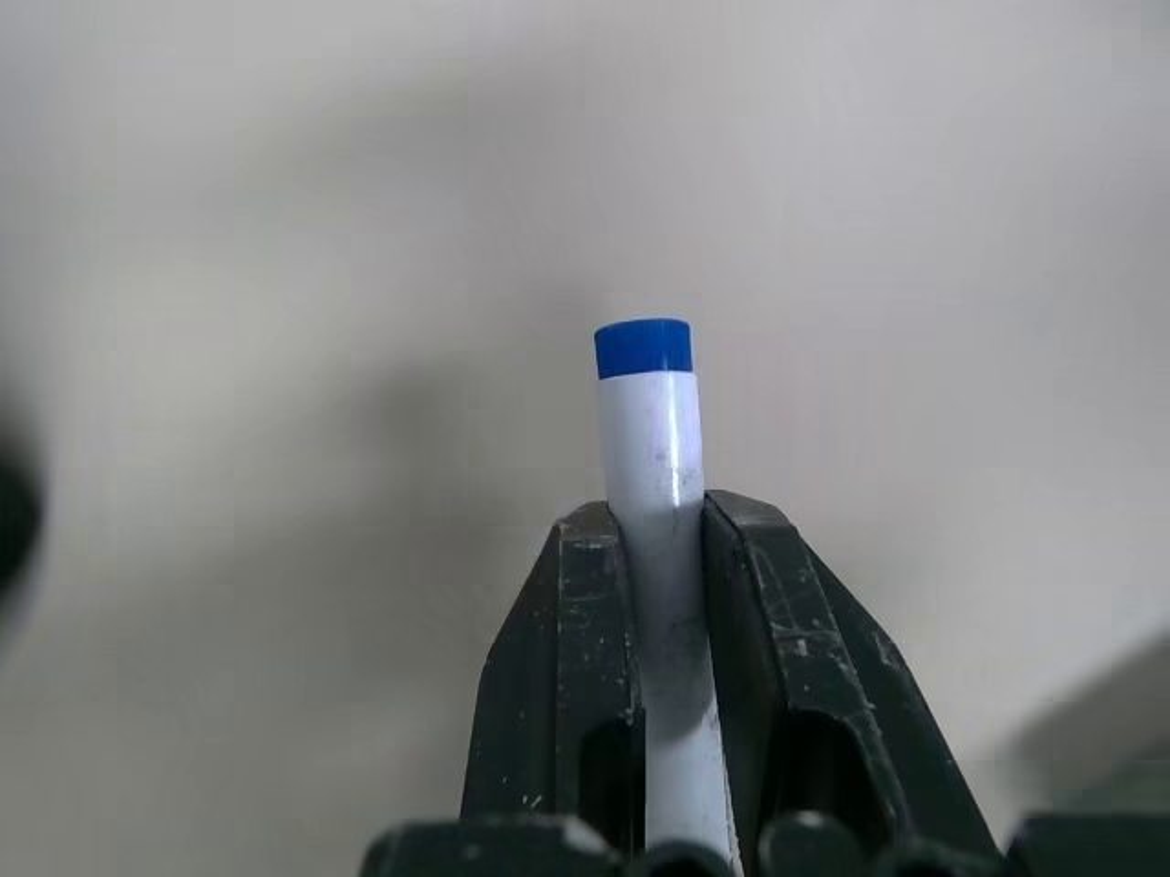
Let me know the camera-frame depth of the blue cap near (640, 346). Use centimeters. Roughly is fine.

Roughly 9 cm from the viewpoint.

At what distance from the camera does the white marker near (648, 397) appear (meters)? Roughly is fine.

Approximately 0.09 m.

